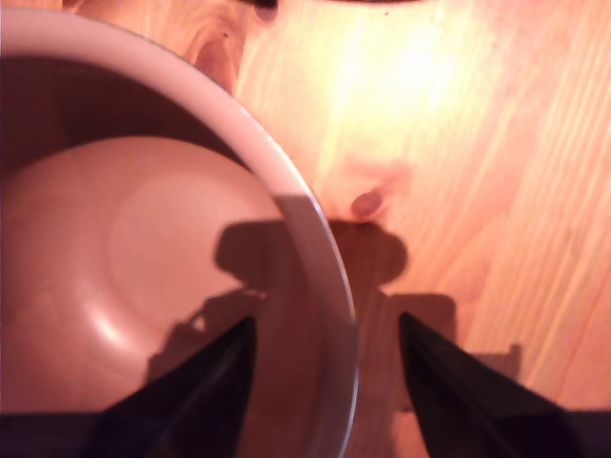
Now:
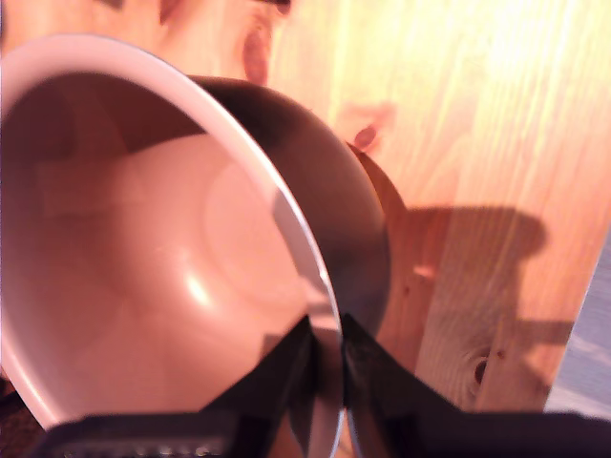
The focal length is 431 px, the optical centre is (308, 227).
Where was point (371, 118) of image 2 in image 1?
[378, 180]
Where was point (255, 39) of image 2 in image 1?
[217, 49]
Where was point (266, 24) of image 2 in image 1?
[237, 31]
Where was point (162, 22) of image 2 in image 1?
[67, 6]
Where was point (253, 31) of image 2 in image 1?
[215, 37]
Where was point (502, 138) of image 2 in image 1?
[549, 225]
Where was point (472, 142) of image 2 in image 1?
[510, 226]
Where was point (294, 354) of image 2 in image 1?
on the gripper
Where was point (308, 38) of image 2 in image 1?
[298, 61]
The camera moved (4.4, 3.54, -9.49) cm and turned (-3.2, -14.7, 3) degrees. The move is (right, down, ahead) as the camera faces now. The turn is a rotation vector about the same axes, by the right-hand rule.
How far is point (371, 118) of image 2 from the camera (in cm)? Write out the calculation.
Match in image 1: (378, 180)
Lens distortion: small
With the camera's turn undone = (378, 180) rotated by (3.2, 14.7, -3) degrees = (497, 144)
Disparity in x = 497 - 371 = 126 px
Pixels from centre = 497 - 308 = 189 px
Depth = (focal length * move right - pixels from centre * move ahead) / disparity = (431 * 4.4 - 189 * (-9.49)) / 126 = (1896.4 - (-1793.61)) / 126 = 3690.01 / 126 = 29.3 cm
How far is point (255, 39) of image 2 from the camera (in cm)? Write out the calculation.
Match in image 1: (217, 49)
Lens distortion: small
With the camera's turn undone = (217, 49) rotated by (3.2, 14.7, -3) degrees = (318, 27)
Disparity in x = 318 - 255 = 63 px
Pixels from centre = 318 - 308 = 10 px
Depth = (focal length * move right - pixels from centre * move ahead) / disparity = (431 * 4.4 - 10 * (-9.49)) / 63 = (1896.4 - (-94.9)) / 63 = 1991.3 / 63 = 31.6 cm
